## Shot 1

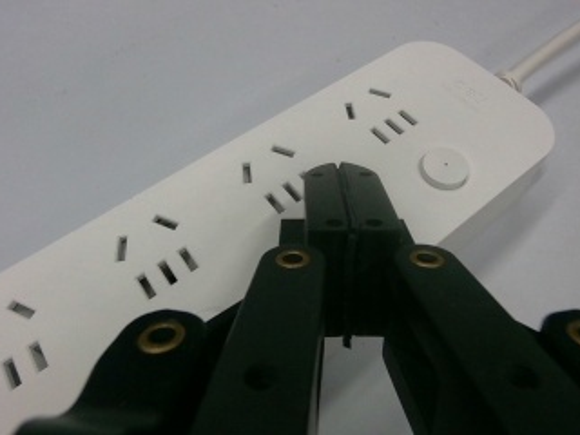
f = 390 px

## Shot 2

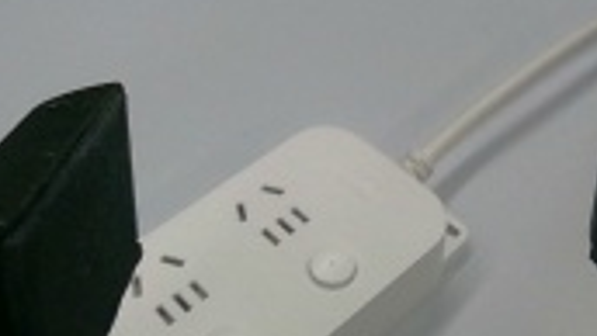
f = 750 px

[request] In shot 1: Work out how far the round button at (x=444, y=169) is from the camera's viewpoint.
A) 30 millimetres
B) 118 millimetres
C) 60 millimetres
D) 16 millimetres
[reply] B) 118 millimetres
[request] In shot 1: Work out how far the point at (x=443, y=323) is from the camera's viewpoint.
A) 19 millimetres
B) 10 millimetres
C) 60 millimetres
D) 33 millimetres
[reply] C) 60 millimetres
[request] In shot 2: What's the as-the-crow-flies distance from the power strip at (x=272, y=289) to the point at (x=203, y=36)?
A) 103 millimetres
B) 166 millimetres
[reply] B) 166 millimetres
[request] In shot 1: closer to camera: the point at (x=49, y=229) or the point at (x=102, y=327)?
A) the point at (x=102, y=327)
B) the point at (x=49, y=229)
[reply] A) the point at (x=102, y=327)
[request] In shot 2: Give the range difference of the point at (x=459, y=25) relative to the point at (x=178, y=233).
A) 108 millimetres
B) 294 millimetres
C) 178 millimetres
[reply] A) 108 millimetres
